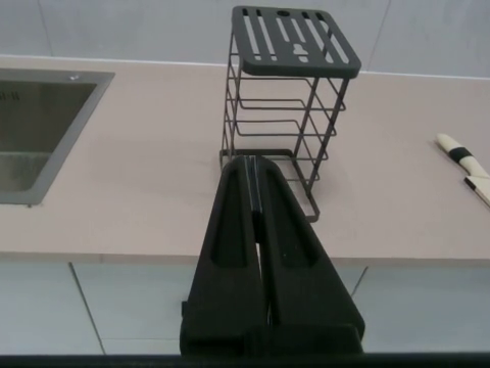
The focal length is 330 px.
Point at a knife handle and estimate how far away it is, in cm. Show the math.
Pixel: (456, 151)
Edge pixels: (437, 135), (488, 178)
Apparent size = sqrt((488 - 437)^2 + (178 - 135)^2) = 67 px
Actual size ≈ 11.1 cm
Depth = focal length * actual size / apparent size = 330 * 11.1 / 67 = 54.7 cm
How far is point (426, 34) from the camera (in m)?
0.789
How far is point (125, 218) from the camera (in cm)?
40.1
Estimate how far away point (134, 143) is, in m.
0.521
